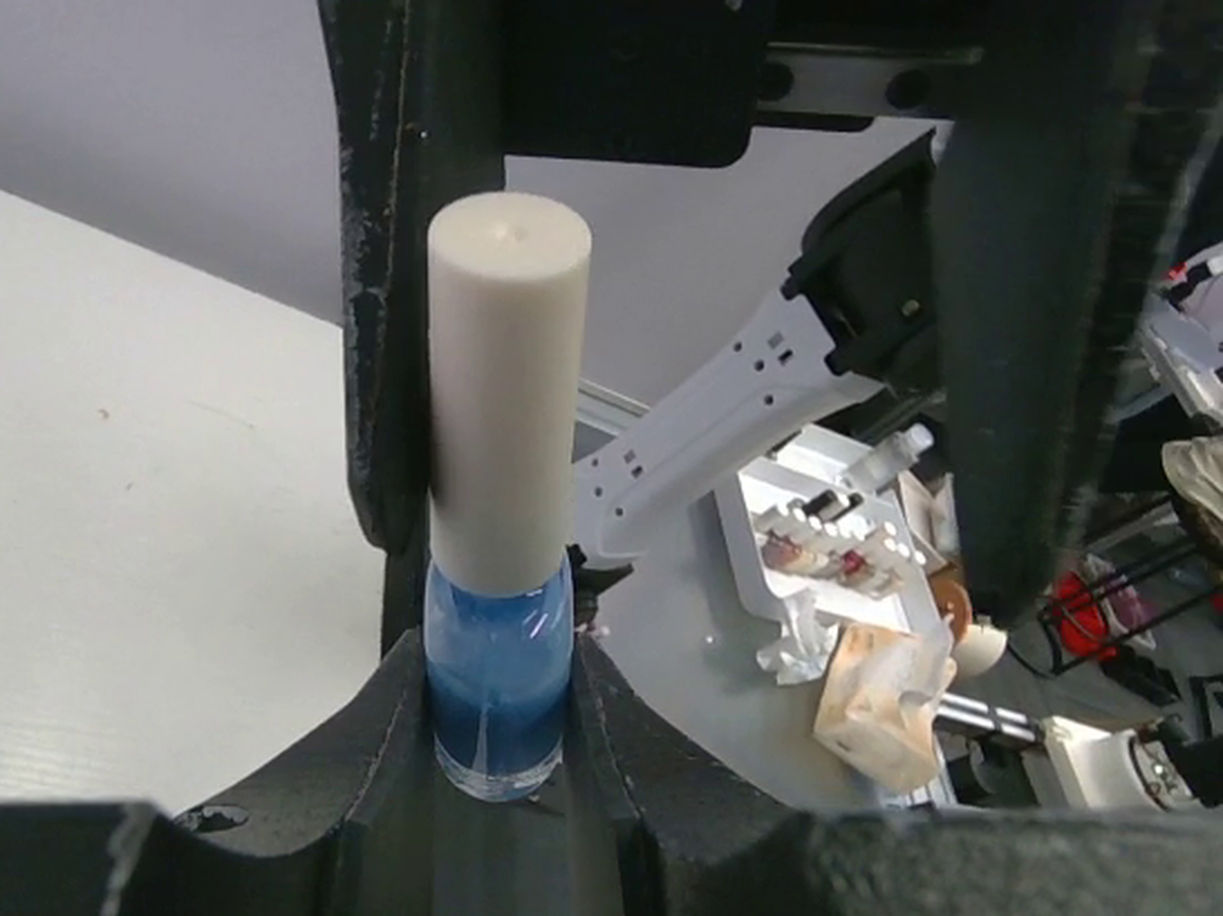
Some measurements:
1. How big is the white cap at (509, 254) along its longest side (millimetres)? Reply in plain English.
Maybe 46mm.
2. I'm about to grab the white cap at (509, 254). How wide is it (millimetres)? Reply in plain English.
It measures about 15mm.
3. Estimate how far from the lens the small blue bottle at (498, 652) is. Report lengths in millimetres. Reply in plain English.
Its depth is about 113mm.
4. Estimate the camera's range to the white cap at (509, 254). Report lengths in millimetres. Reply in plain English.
Close to 81mm.
